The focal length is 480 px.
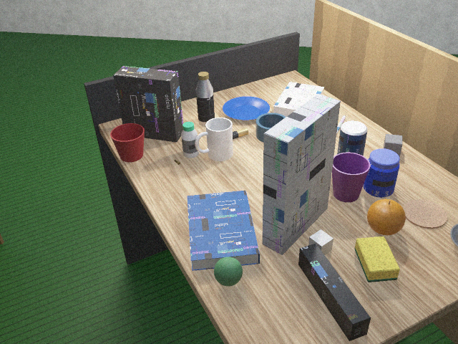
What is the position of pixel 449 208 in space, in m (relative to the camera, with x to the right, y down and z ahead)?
(0.516, 0.085, 1.122)

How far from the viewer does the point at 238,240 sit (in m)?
1.018

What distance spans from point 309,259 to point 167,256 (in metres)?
1.034

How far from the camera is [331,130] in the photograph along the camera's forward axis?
0.980 m

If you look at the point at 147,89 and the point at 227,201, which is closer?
the point at 227,201

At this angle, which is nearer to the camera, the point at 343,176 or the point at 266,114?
the point at 343,176

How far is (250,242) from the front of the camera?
101.2cm

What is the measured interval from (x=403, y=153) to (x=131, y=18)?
9.327 feet

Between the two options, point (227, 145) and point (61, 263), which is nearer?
point (227, 145)

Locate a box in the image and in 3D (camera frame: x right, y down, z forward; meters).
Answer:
[334,292], at (0.193, 0.221, 0.877)

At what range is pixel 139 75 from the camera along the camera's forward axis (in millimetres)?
1296

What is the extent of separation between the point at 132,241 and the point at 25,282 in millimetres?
433

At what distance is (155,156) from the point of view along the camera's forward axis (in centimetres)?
133.0

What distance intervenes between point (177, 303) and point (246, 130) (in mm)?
708

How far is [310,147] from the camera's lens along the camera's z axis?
3.058 ft

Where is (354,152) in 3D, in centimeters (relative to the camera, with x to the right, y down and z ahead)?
(31.4, -4.9, 119.7)

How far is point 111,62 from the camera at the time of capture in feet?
11.034

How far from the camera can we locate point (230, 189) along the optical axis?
120.4 centimetres
